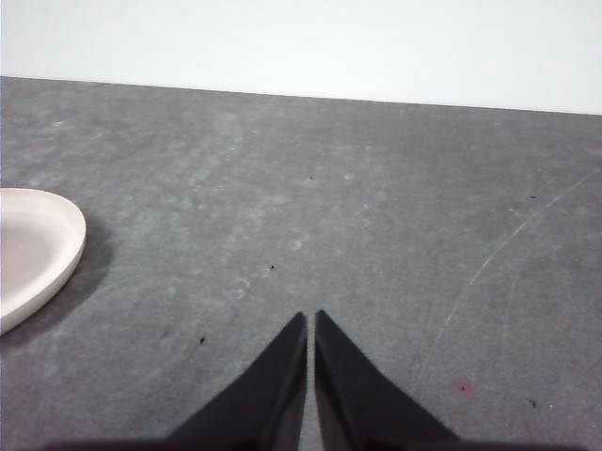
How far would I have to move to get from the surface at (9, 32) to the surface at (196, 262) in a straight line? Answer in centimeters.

71.3 centimetres

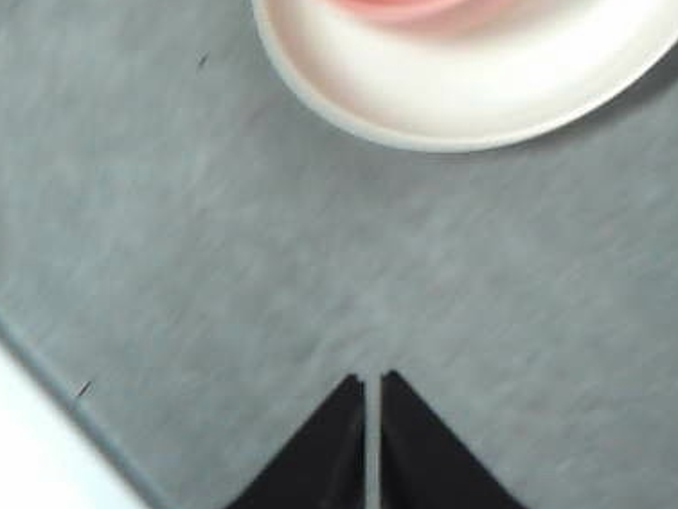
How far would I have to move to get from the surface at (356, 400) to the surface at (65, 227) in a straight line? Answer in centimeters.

31.2 centimetres

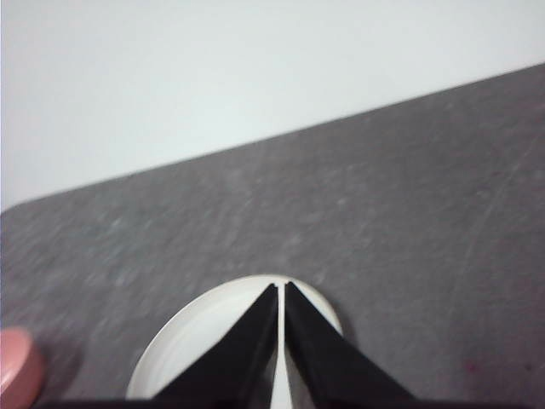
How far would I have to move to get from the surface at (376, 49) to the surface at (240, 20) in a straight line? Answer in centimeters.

24.4 centimetres

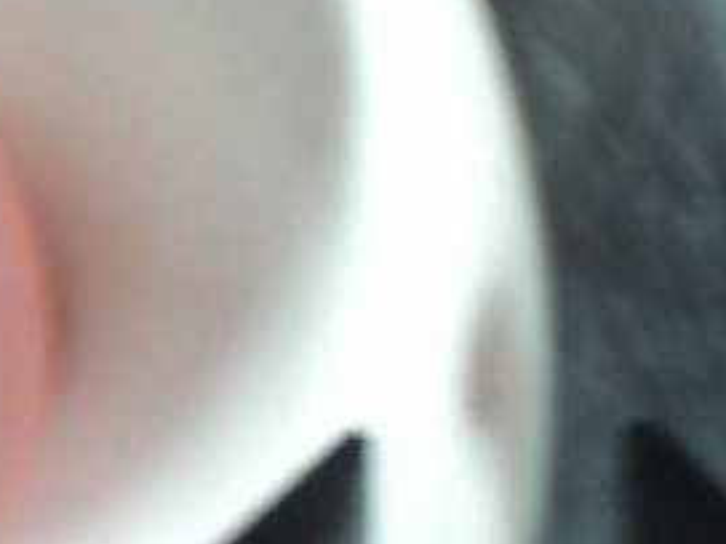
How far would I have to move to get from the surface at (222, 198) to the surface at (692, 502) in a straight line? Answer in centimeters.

7.6 centimetres

